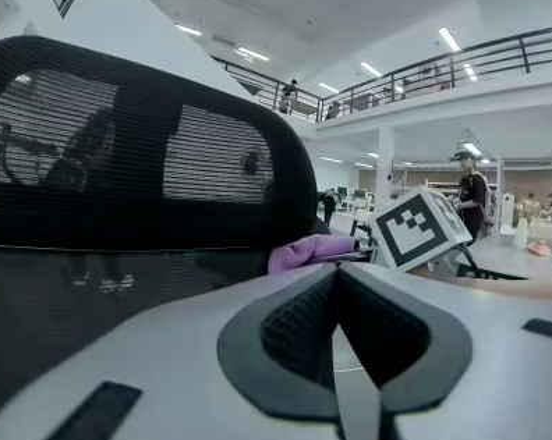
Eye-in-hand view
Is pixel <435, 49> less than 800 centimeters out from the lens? yes
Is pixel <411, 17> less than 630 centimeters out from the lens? yes
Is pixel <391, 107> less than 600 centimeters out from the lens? yes
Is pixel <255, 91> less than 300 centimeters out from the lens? no
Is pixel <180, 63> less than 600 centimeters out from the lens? yes
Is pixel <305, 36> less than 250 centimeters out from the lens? no
